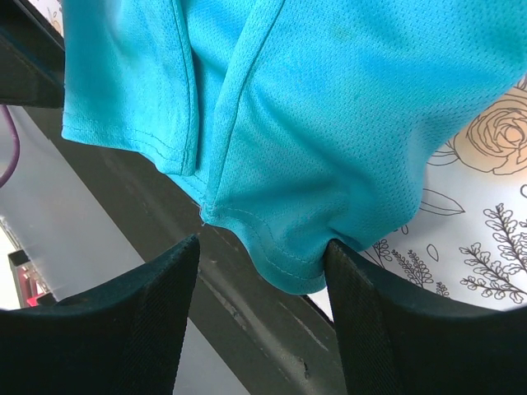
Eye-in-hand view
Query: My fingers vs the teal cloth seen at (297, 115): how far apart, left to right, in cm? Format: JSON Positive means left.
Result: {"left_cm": -1.3}
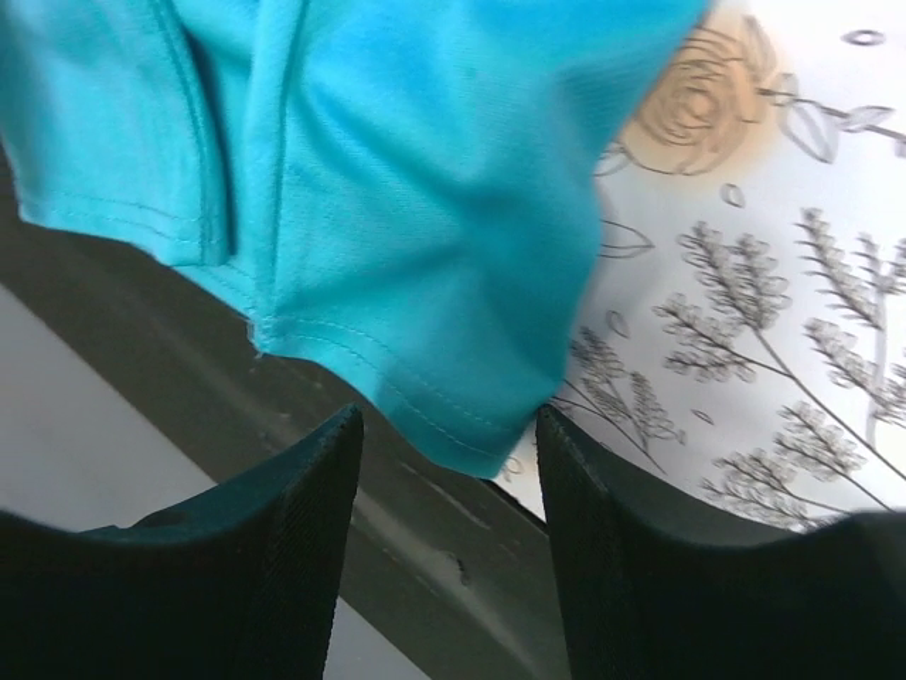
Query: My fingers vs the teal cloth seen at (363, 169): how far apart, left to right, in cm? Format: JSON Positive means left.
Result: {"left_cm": 1.9}
